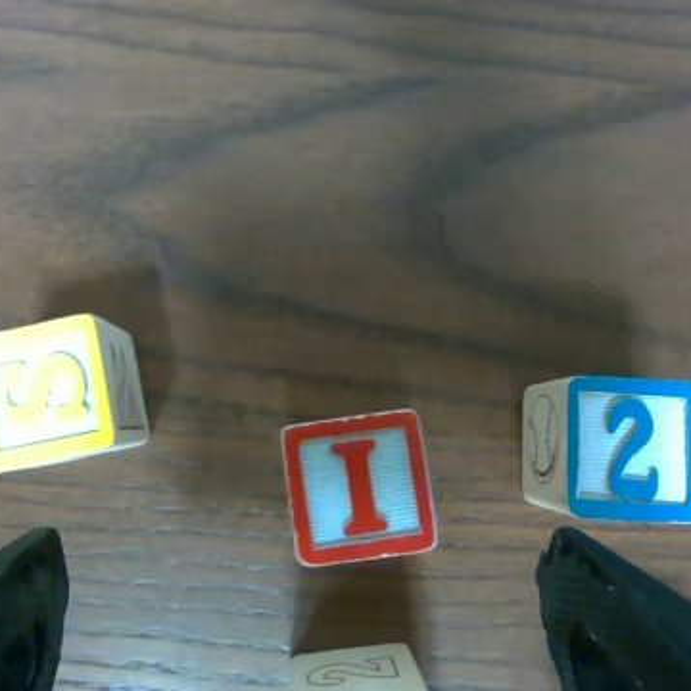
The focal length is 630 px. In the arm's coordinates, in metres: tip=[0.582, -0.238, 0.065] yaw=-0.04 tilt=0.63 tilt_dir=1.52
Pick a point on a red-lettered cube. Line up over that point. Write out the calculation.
Red-lettered cube: pixel (356, 457)
Where the gripper would land: (291, 537)
Offset right in the image ≈ 0.013 m
Offset up in the image ≈ 0.017 m
Image right, in the arm's axes = (cos(yaw), sin(yaw)) = (cos(-0.04), sin(-0.04)) = (0.999, -0.040)
Image up, in the arm's axes = (-sin(yaw), cos(yaw)) = (0.040, 0.999)
Move = offset right × image right + offset up × image up = 0.013 × (0.999, -0.040) + 0.017 × (0.040, 0.999) = (0.014, 0.016) m
Target = tip + move = (0.582, -0.238) + (0.014, 0.016) = (0.596, -0.222) m
Length of the move = √(0.014² + 0.016²) = 0.021 m
Lined up to begin with (within 0.02 m)? 0.021 ≥ 0.02, so no
